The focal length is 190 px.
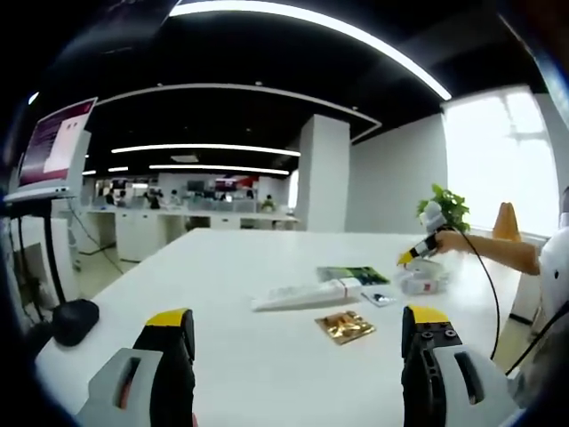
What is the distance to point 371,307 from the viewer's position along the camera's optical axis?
0.28 meters

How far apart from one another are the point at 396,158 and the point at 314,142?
4.951 ft

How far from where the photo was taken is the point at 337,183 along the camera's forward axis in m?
3.13

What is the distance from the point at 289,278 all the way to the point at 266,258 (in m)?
0.17

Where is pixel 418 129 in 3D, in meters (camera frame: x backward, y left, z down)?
(-2.271, -2.033, -1.569)

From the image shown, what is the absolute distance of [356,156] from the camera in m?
4.09

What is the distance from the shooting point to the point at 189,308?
0.767 ft

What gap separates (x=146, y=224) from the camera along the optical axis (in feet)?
6.73

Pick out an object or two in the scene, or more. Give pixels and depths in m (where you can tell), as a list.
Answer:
- green leaflet [353,275]
- gold sachet [346,326]: 0.225 m
- long white tube [306,293]: 0.291 m

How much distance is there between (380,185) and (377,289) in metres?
3.45

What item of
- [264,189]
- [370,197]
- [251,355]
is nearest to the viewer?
[251,355]

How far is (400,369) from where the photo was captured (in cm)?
12.9

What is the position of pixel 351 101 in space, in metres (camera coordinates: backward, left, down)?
(-2.496, -0.953, -2.030)

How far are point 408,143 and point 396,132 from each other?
40.9cm

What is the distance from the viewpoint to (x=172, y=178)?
478.6 centimetres

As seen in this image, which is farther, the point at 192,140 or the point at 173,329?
the point at 192,140

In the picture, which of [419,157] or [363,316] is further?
[419,157]

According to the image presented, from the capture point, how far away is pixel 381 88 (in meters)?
2.00
